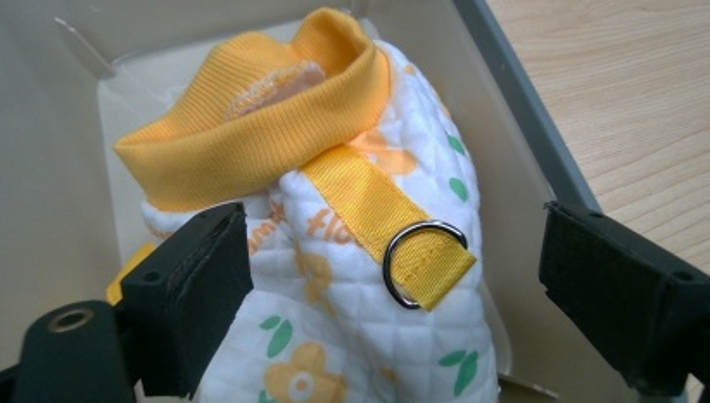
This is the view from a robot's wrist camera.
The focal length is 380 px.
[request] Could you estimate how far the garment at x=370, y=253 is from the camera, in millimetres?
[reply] Looks like 106 mm.
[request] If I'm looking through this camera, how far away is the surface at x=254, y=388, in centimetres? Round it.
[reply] 13 cm from the camera.
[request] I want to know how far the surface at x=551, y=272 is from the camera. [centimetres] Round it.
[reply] Its depth is about 9 cm.
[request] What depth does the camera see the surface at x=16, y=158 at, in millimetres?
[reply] Somewhere near 141 mm.
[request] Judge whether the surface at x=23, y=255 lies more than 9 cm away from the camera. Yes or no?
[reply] yes
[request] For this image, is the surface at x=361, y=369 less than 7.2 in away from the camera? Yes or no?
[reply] yes
